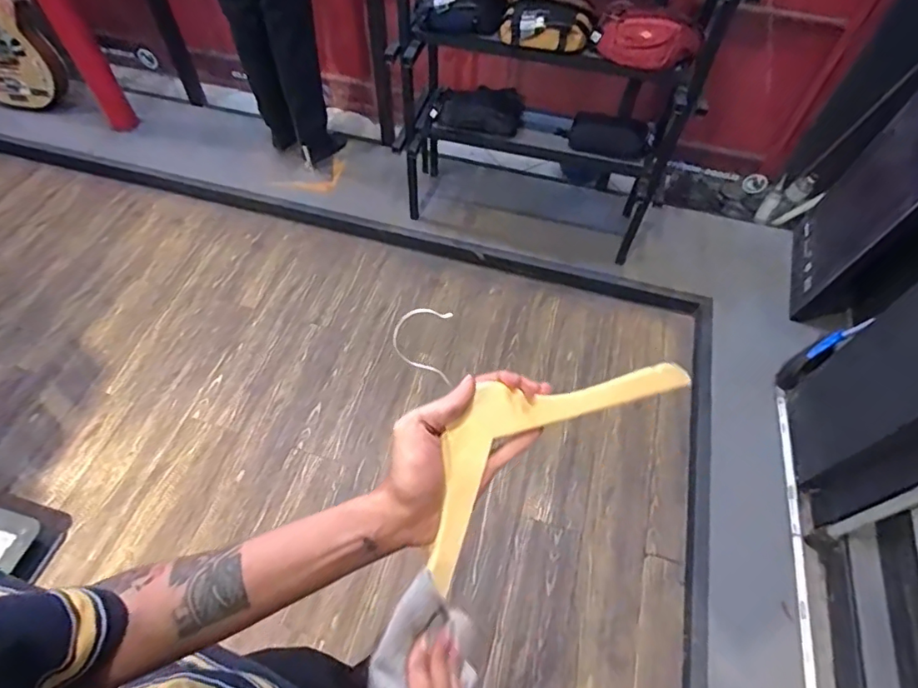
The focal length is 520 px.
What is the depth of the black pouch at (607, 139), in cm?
171.5
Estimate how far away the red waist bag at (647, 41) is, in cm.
142.8
